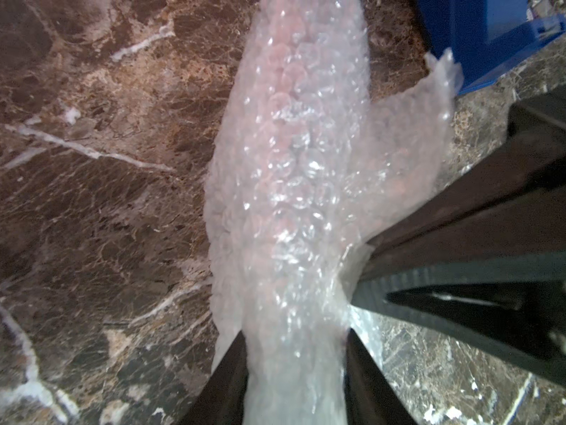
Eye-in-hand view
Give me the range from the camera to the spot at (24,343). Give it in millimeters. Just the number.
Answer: 131
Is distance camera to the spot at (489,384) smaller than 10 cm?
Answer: Nope
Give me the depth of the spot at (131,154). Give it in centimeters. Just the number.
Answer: 14.8
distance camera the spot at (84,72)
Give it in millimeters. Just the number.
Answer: 145
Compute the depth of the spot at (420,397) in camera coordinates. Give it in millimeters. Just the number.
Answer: 180
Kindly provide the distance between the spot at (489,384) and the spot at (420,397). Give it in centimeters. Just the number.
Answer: 7.2
